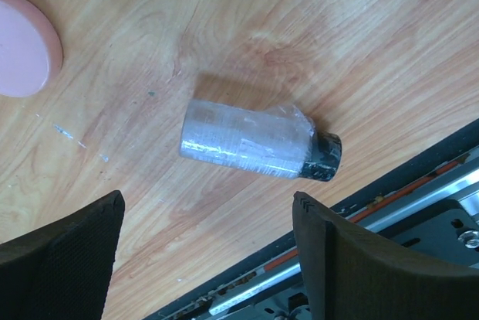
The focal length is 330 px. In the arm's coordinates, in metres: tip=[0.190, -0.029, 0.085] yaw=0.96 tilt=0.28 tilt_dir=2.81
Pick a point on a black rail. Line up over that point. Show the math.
Black rail: at (438, 182)
Going straight down, the gripper lands at: (216, 152)
Gap right in the picture ≈ 0.156 m
Gap up in the picture ≈ -0.050 m
Picture right, in the arm's axes = (cos(yaw), sin(yaw)) = (cos(0.96), sin(0.96)) = (0.574, 0.819)
Picture up, in the arm's axes = (-sin(yaw), cos(yaw)) = (-0.819, 0.574)
Move = gap right × picture right + gap up × picture up = 0.156 × (0.574, 0.819) + (-0.050) × (-0.819, 0.574) = (0.130, 0.099) m
New position = tip + move = (0.190, -0.029) + (0.130, 0.099) = (0.320, 0.070) m
Length of the move = √(0.130² + 0.099²) = 0.163 m
Lined up before the move (within 0.02 m)? 0.163 ≥ 0.02, so no
